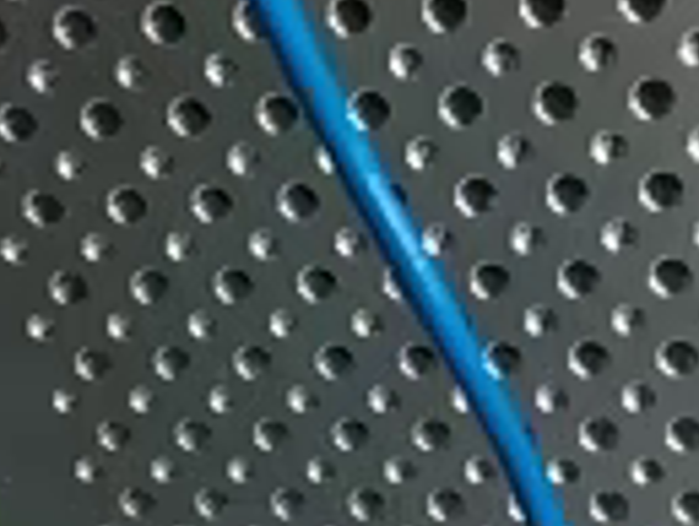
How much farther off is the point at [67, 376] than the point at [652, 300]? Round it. 6 cm
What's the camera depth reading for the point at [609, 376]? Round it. 36 cm
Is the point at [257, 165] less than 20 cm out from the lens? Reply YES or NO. NO
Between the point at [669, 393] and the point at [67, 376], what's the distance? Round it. 15 cm
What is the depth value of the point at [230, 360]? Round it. 39 cm
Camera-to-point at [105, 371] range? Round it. 40 cm
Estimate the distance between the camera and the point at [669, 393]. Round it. 36 cm
